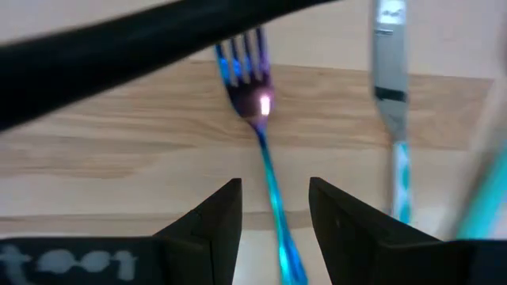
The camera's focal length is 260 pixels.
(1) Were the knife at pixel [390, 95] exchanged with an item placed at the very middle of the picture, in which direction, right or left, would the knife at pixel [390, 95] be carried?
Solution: left
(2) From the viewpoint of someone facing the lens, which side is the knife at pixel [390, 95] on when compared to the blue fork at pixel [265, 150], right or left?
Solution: left
